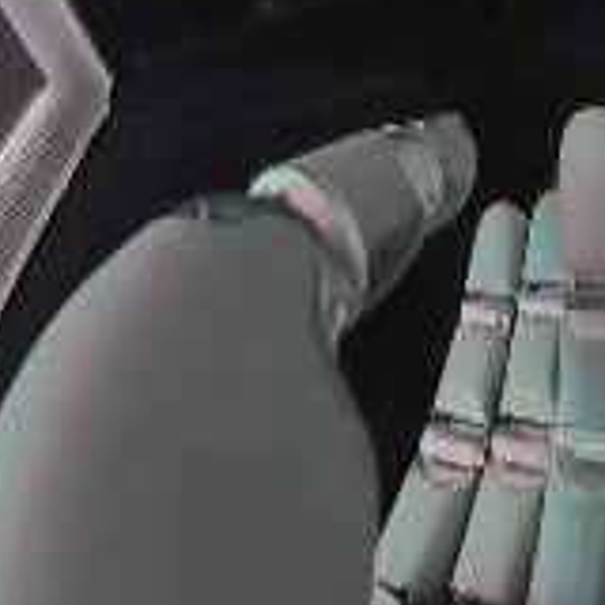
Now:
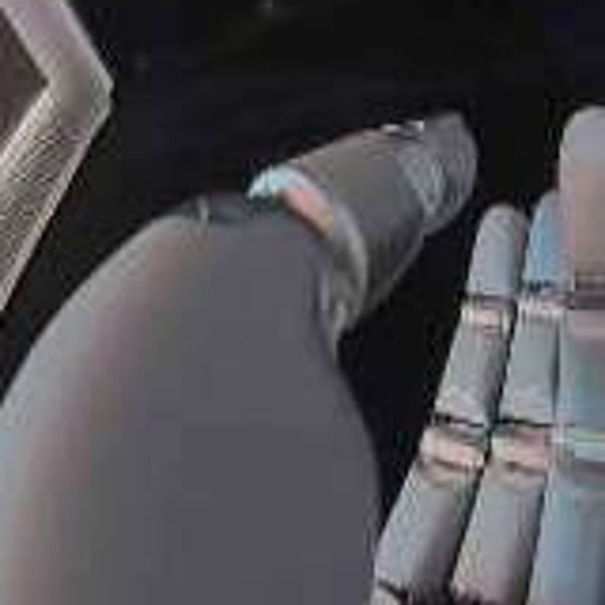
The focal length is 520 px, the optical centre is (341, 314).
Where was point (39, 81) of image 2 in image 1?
[39, 80]
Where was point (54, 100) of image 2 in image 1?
[54, 99]
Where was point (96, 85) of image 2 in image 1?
[96, 84]
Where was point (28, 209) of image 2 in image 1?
[28, 209]
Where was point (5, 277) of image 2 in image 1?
[5, 277]
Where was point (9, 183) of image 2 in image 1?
[9, 182]
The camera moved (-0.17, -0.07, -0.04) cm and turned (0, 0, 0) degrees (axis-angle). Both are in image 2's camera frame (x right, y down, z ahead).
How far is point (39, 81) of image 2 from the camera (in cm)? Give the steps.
Match in image 1: (39, 80)
Lens distortion: too large to triangulate
Estimated depth ≈ 184.9 cm
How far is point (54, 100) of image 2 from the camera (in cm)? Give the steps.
Match in image 1: (54, 99)
Lens distortion: too large to triangulate
Estimated depth ≈ 186.4 cm
